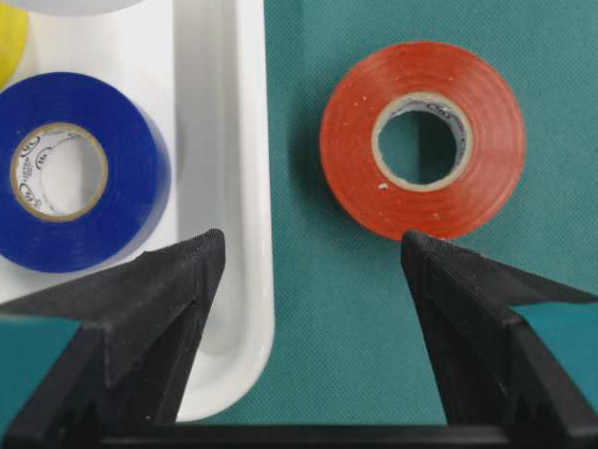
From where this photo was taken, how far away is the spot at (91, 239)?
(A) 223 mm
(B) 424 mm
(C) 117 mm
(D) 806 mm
A
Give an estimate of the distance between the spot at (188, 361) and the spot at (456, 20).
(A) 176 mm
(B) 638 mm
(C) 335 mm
A
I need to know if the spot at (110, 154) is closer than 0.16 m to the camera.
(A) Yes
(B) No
B
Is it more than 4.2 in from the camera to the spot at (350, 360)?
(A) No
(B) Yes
B
